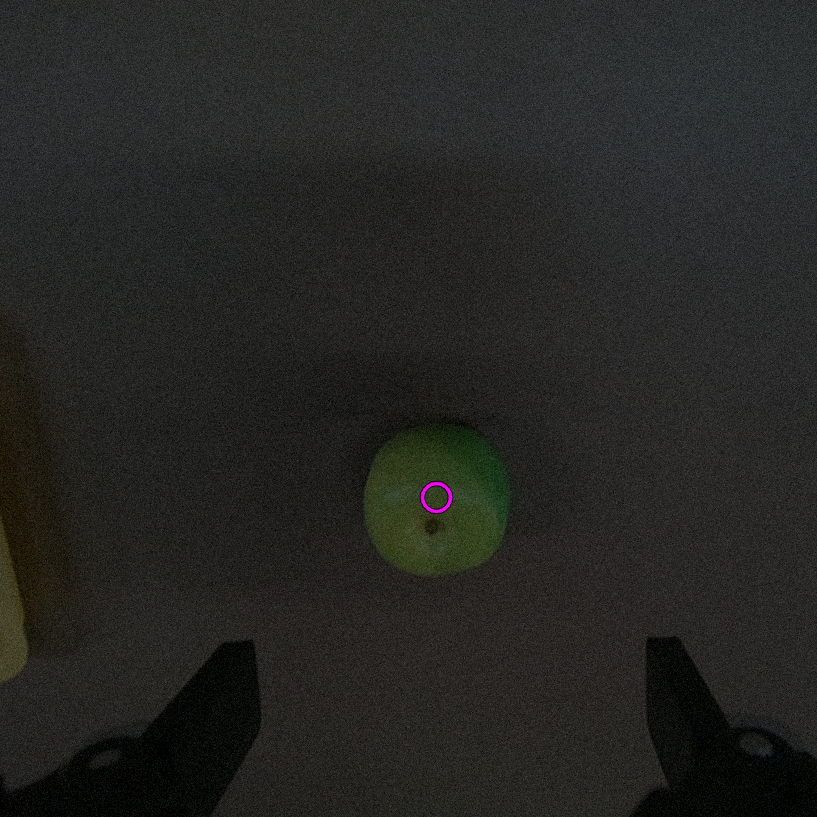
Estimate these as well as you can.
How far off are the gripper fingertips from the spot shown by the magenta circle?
167 mm
